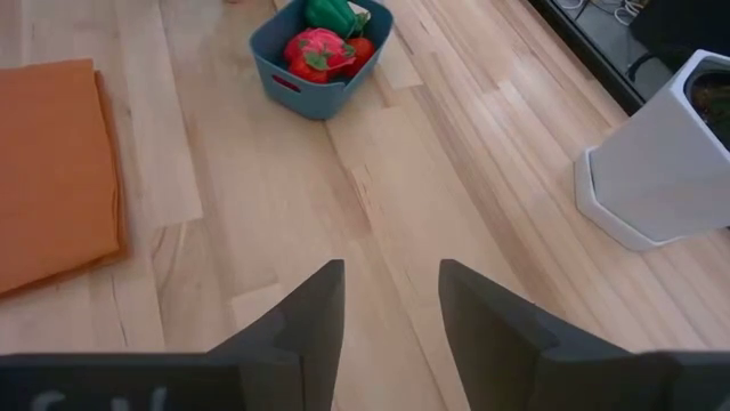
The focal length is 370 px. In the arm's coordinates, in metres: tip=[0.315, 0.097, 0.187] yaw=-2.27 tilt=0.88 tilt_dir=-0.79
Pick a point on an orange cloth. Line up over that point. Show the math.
Orange cloth: pixel (62, 222)
Going straight down, the gripper lands at: (346, 361)
Offset right in the picture ≈ -0.225 m
Offset up in the picture ≈ 0.092 m
Picture right, in the arm's axes = (cos(yaw), sin(yaw)) = (cos(-2.27), sin(-2.27)) = (-0.644, -0.765)
Picture up, in the arm's axes = (-sin(yaw), cos(yaw)) = (0.765, -0.644)
Move = offset right * picture right + offset up * picture up = -0.225 * (-0.644, -0.765) + 0.092 * (0.765, -0.644) = (0.215, 0.113) m
New position = tip + move = (0.315, 0.097) + (0.215, 0.113) = (0.530, 0.210) m
Length of the move = sqrt(0.215^2 + 0.113^2) = 0.243 m
Lined up before moving (within 0.02 m)? 0.243 >= 0.02, so no
